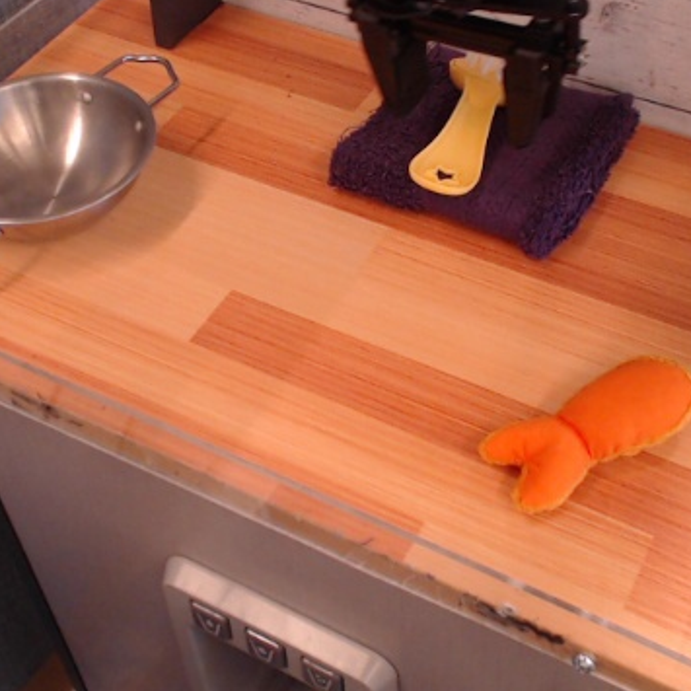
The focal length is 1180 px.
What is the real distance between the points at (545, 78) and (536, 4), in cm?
3.0
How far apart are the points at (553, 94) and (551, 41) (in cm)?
3.9
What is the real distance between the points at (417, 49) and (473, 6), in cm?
5.8
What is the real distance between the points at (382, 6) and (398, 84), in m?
0.035
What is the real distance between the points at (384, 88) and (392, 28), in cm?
3.0
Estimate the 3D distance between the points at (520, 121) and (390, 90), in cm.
5.9
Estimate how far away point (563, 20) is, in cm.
43.5
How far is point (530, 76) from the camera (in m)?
0.445
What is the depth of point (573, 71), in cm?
44.6
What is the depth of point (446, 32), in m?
0.464
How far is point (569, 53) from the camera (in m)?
0.441
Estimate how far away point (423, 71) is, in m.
0.505
